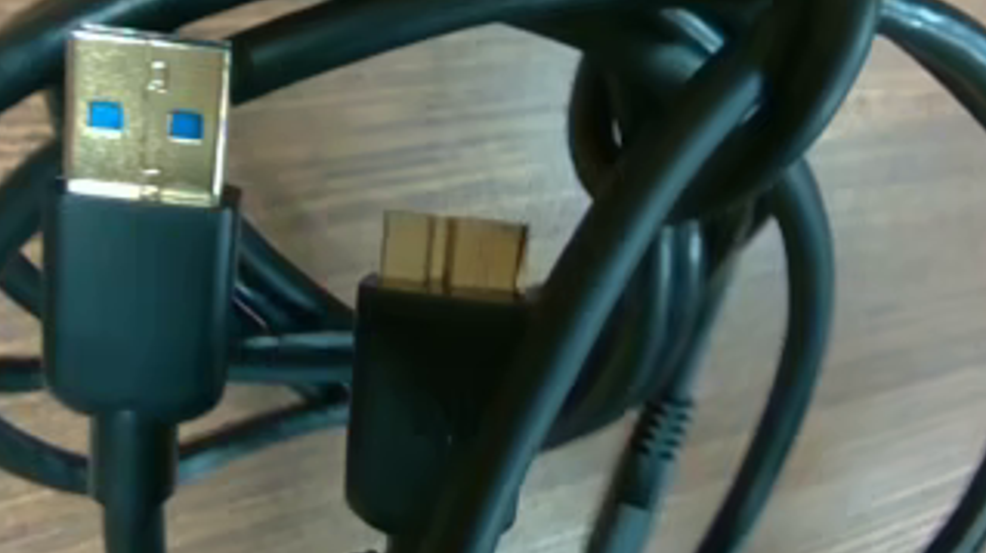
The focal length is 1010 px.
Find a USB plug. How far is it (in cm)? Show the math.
Position in the image: (140, 223)
Edges: (127, 409), (156, 36)
Span in the image = √((156 - 127)² + (409 - 36)²) = 374 px
Real span ≈ 2.9 cm
Distance from the camera = focal length · real span / span in the image = 1010 · 2.9 / 374 = 7.8 cm
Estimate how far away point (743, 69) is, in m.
0.084
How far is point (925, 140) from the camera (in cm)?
28.7
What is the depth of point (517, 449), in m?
0.078
